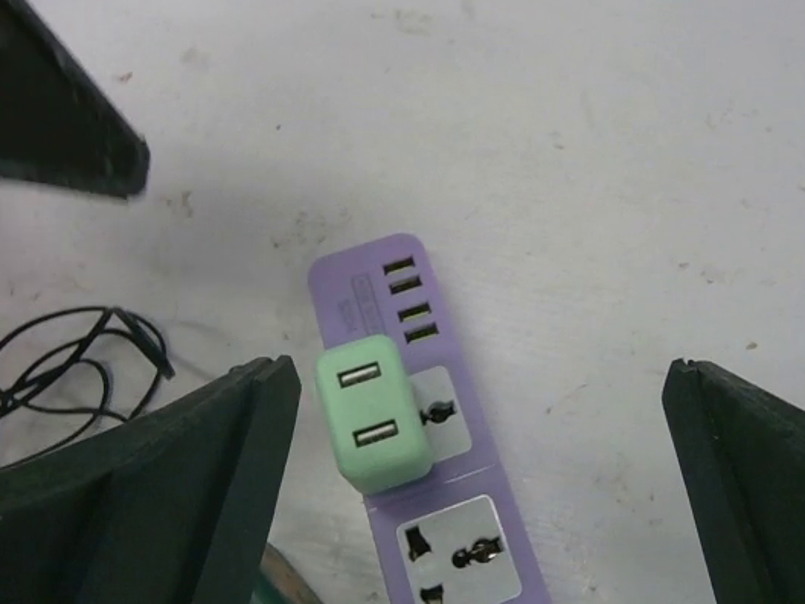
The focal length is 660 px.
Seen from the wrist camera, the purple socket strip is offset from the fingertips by 5.1 cm to the left.
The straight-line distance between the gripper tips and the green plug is 5.4 cm.
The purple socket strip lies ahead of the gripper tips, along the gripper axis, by 9.2 cm.
